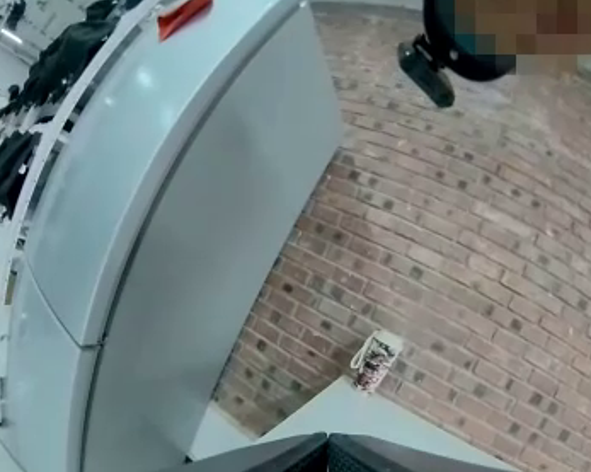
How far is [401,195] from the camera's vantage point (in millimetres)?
844

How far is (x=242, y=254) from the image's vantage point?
0.69 metres

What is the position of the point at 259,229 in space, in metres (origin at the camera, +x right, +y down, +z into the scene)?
(-0.097, -0.020, 0.718)

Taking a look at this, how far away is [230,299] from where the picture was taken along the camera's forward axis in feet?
2.34

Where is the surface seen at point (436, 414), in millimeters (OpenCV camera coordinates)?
(425, 514, 570)

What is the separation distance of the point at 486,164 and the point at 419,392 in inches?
31.39

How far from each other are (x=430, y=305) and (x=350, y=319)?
255 mm

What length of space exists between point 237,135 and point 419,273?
62.2 cm

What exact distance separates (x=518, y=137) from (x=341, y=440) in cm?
114.1

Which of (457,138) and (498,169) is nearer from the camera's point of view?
(498,169)

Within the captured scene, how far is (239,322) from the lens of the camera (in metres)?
0.79

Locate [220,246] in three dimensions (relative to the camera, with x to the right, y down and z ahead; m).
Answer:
(-0.176, 0.020, 0.608)

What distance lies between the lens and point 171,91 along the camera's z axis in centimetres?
44.1

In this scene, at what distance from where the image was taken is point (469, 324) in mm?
633

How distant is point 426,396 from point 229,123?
2.833ft

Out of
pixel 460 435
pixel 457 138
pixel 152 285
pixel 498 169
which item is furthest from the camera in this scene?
pixel 457 138

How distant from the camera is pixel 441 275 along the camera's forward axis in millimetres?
713

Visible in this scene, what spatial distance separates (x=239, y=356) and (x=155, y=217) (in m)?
0.63

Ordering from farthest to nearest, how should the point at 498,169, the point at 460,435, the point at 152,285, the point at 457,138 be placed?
the point at 457,138, the point at 498,169, the point at 460,435, the point at 152,285

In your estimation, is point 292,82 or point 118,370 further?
point 292,82

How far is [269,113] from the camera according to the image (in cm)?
58.3

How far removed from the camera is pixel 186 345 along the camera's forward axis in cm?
60.5
